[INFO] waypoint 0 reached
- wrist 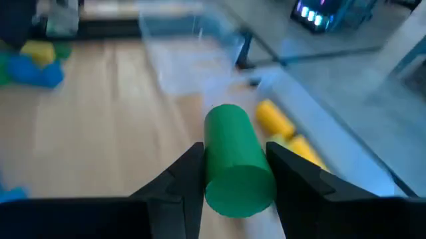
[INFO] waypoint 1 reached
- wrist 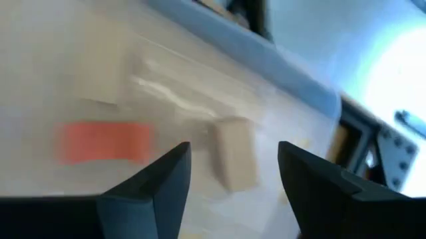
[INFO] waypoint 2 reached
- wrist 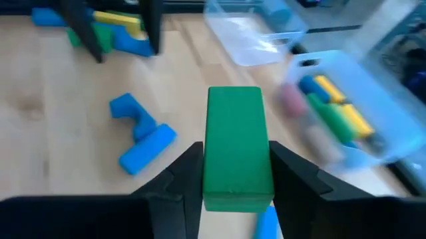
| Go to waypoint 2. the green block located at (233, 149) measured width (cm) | 2.9 |
